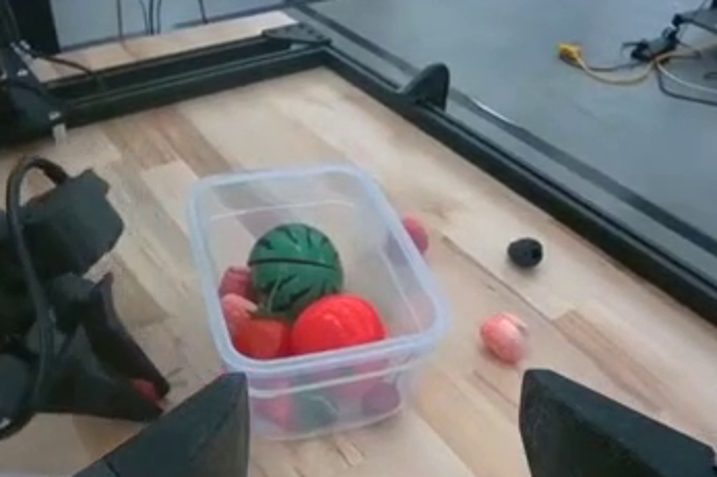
jaw tips to the pink berry seen at 501,329 forward along the gripper's axis (mm) = 297
the small dark ball camera distance (mm) = 508
gripper lateral delta to the pink berry seen at 501,329 (mm) = right: 104
